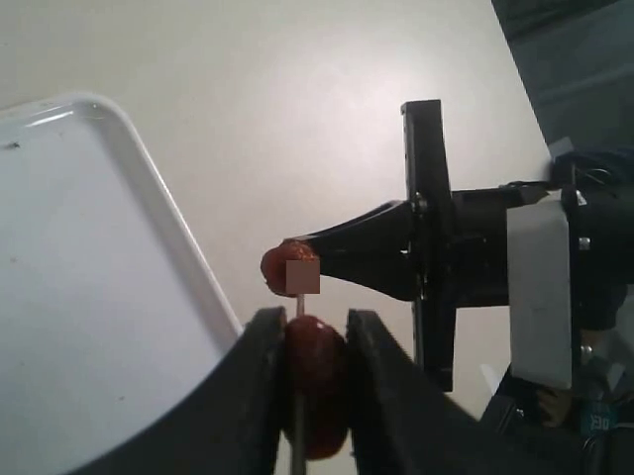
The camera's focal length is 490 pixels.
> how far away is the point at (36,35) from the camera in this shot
306 millimetres
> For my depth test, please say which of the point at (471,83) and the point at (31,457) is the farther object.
the point at (471,83)
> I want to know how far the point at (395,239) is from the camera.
223 millimetres
